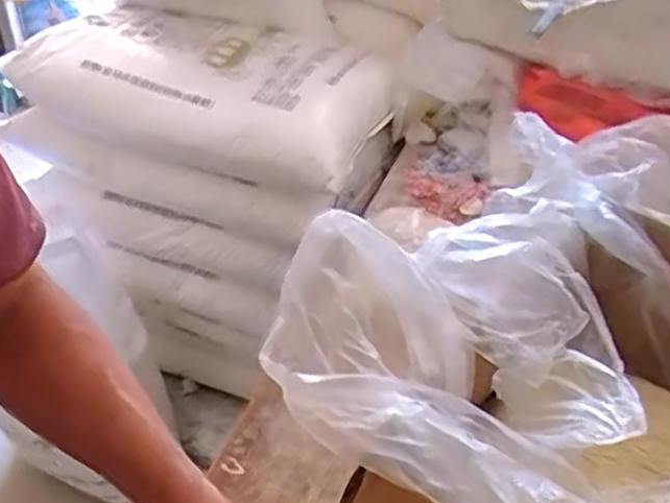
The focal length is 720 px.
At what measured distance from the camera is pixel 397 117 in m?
1.296

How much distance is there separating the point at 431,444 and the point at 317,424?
101 millimetres

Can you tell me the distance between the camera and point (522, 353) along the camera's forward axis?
2.250 ft

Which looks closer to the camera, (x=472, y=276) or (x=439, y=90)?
(x=472, y=276)

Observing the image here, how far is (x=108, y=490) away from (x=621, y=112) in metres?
1.230

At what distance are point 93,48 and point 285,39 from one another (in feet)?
1.133

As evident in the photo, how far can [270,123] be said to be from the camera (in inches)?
45.72

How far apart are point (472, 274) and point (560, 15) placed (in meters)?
0.647

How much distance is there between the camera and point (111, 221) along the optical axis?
1.360 meters

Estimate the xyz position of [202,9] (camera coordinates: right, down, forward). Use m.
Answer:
(-0.256, -0.468, 1.404)

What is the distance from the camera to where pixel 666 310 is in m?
0.874

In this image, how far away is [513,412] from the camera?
0.689 metres

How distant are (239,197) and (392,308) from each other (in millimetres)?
577

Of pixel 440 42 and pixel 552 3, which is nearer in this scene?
pixel 552 3

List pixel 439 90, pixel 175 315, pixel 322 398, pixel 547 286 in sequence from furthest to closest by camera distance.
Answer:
pixel 175 315 > pixel 439 90 > pixel 547 286 > pixel 322 398

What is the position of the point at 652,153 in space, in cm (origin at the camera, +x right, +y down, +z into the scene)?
(43.0, -13.2, 99.6)

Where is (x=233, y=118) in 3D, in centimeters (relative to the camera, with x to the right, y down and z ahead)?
(-16.7, -21.8, 118.2)

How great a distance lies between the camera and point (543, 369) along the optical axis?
2.206ft

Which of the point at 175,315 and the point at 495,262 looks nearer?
the point at 495,262

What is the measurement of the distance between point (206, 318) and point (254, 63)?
518mm

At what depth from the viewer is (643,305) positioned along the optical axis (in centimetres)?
89.2

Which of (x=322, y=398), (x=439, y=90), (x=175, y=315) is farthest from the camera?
(x=175, y=315)

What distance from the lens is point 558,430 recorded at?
0.600 metres
